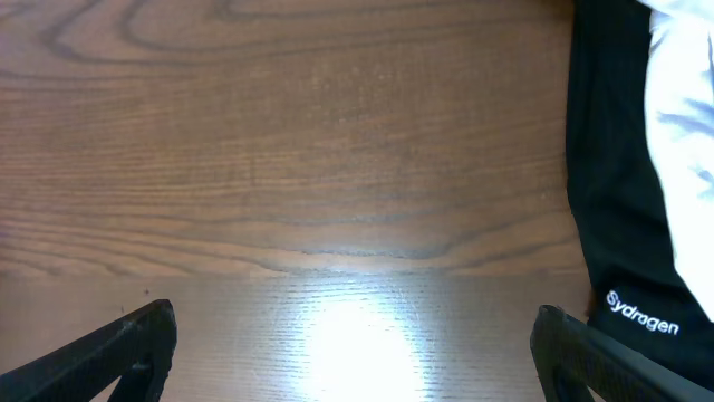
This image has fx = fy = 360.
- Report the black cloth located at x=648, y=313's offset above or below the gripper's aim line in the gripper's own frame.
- down by 10.3 cm
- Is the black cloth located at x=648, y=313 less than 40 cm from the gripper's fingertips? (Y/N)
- Y
